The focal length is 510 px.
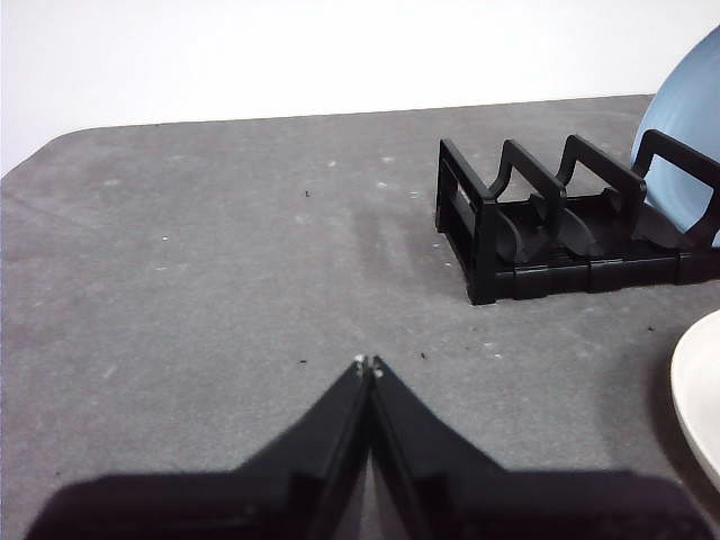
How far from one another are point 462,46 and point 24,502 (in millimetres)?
700

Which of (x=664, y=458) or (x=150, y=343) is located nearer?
(x=664, y=458)

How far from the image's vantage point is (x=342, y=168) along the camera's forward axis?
0.561m

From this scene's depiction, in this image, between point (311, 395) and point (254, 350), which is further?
point (254, 350)

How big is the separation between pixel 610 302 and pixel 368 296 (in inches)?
6.44

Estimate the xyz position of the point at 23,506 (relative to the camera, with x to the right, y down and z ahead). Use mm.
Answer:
(-157, 108, 232)

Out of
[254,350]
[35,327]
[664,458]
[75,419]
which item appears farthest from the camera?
[35,327]

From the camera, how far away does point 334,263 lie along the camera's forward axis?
1.301 feet

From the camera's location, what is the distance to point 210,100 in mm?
715

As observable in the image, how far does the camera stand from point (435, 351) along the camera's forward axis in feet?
1.017

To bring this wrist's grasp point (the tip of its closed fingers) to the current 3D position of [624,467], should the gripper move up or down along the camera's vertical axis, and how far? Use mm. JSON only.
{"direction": "down", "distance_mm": 65}

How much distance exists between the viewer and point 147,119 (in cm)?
71.9

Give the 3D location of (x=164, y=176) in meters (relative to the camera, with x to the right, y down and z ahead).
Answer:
(-0.222, -0.103, 0.558)

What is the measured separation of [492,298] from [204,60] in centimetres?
54.7

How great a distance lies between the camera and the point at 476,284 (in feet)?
1.116

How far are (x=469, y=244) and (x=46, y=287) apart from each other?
0.313 m

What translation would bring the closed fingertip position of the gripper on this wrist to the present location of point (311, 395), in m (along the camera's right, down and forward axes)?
(-0.032, 0.042, 0.150)

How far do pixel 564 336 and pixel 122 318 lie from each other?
11.37 inches

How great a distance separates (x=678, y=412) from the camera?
23.1 cm

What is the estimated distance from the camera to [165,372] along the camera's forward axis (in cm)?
30.1

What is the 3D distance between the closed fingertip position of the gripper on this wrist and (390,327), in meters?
0.198

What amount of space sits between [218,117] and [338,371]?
548 mm

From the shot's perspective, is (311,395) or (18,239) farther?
(18,239)

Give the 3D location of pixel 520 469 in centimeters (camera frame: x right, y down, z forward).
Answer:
(7.1, 9.3, 24.0)

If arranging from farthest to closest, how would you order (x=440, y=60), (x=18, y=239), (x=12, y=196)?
(x=440, y=60) → (x=12, y=196) → (x=18, y=239)

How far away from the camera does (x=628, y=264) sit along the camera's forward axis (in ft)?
1.145

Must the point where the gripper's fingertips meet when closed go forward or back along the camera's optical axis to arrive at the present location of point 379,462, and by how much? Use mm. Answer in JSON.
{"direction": "back", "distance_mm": 28}
